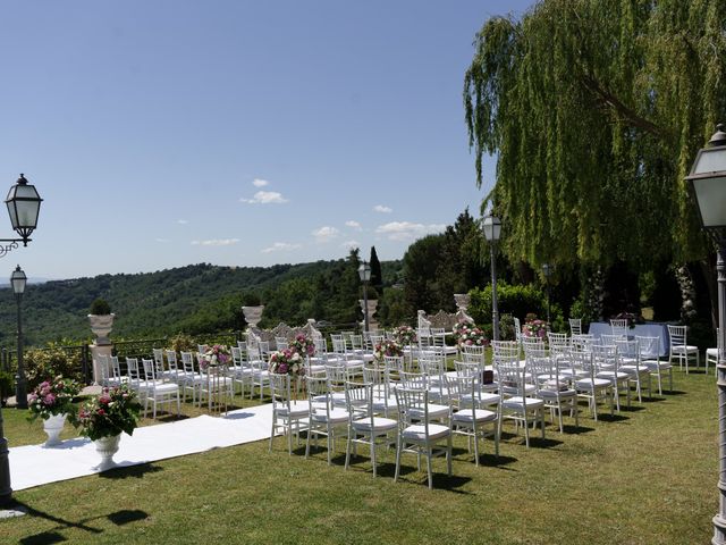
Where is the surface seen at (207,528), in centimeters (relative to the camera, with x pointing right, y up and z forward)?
(-134, -220, 548)

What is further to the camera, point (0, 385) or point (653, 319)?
point (653, 319)

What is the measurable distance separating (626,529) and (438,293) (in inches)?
1119

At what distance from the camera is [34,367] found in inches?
575

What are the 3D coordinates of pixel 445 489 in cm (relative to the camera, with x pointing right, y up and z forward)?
(82, -215, 630)

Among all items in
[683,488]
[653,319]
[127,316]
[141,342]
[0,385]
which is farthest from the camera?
[127,316]

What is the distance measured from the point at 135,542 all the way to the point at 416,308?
30.3m

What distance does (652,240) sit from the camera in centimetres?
1527

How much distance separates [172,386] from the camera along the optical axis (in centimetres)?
1080

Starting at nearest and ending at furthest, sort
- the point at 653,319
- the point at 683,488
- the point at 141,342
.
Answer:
the point at 683,488 < the point at 141,342 < the point at 653,319

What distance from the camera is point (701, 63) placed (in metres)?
11.6

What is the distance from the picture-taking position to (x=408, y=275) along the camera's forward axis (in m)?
48.1

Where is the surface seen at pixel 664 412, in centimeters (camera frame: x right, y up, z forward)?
(450, -209, 950)

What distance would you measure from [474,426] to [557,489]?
1.18 metres

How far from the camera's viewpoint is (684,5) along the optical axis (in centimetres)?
1252

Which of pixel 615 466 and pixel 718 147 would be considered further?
pixel 615 466

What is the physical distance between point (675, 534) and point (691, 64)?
963cm

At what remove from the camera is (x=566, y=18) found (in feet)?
44.3

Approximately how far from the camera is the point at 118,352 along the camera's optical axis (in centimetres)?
1648

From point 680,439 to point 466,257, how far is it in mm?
19501

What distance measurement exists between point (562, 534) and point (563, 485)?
4.26ft

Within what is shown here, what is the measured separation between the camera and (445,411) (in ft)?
24.4

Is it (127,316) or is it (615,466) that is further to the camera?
(127,316)
